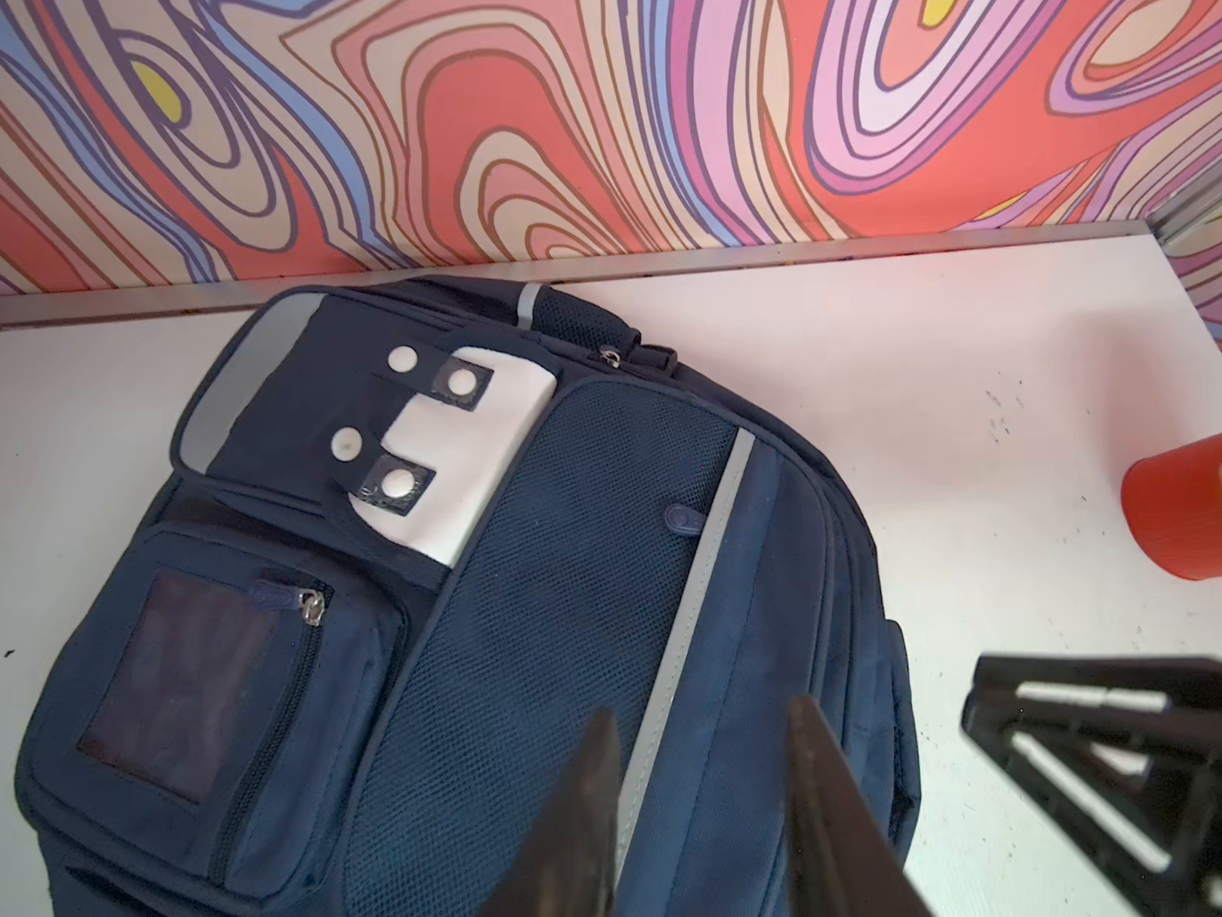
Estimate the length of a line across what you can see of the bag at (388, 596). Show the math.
Physical size ≈ 38.9 cm
Edge pixels: (97, 598), (879, 593)
Size in pixels = √((879 − 97)² + (598 − 593)²) = 782 px
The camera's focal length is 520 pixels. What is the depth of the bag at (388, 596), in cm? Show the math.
Depth = focal length × physical size / size in pixels = 520 × 38.9 / 782 = 25.9 cm
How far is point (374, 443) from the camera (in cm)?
26.3
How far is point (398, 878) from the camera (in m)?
0.184
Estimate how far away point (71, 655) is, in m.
0.244
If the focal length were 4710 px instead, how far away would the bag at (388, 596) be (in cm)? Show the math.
Depth = focal length × physical size / size in pixels = 4710 × 38.9 / 782 = 234.3 cm
